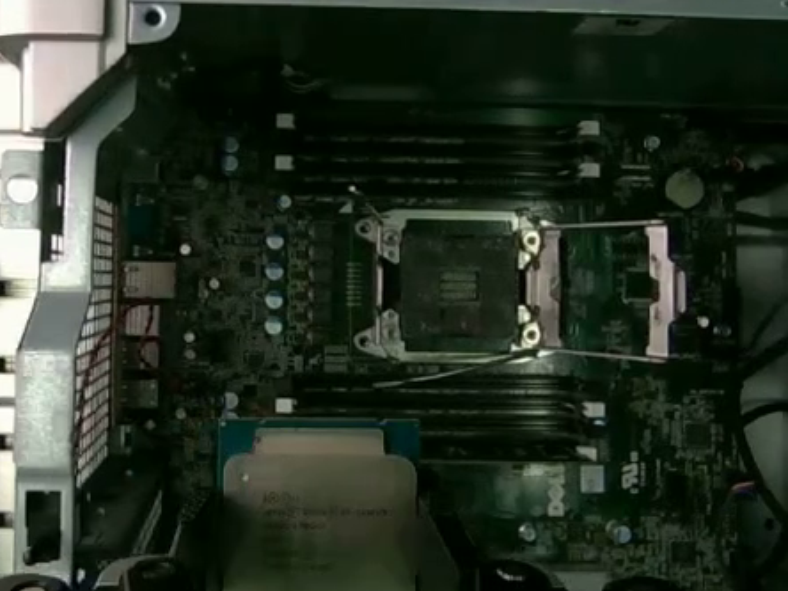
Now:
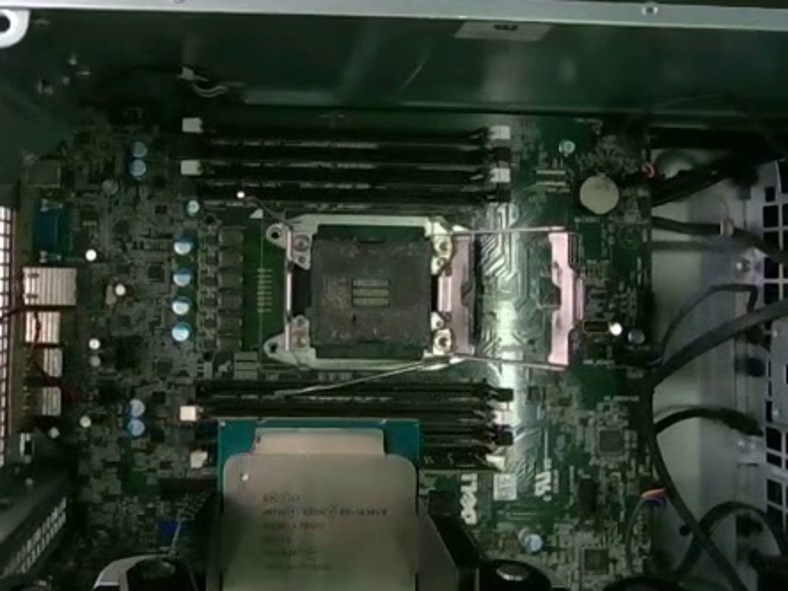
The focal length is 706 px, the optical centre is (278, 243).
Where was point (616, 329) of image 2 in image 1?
[704, 322]
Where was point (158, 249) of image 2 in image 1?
[249, 243]
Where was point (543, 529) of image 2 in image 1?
[631, 522]
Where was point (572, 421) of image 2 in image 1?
[658, 414]
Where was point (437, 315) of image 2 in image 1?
[525, 308]
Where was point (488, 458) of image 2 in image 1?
[580, 450]
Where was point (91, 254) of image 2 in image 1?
[185, 249]
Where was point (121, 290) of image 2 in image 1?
[215, 284]
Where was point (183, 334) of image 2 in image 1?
[276, 327]
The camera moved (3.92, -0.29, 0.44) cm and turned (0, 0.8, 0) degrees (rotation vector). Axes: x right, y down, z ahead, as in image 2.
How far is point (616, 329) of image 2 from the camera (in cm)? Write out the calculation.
In image 1: (704, 322)
Lens distortion: small
Corrected for the turn = (704, 322) rotated by (0, -0.8, 0) degrees = (691, 321)
Shift in x = 691 - 616 = 75 px
Pixels from centre = 691 - 278 = 413 px
Depth = (focal length * move right - pixels from centre * move ahead) / shift = (706 * 3.92 - 413 * 0.44) / 75 = (2767.52 - 181.72) / 75 = 2585.8 / 75 = 34.5 cm
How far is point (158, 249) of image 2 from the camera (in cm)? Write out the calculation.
In image 1: (249, 243)
Lens distortion: small
Corrected for the turn = (249, 243) rotated by (0, -0.8, 0) degrees = (239, 243)
Shift in x = 239 - 158 = 81 px
Pixels from centre = 239 - 278 = -39 px
Depth = (focal length * move right - pixels from centre * move ahead) / shift = (706 * 3.92 - (-39) * 0.44) / 81 = (2767.52 - (-17.16)) / 81 = 2784.68 / 81 = 34.4 cm
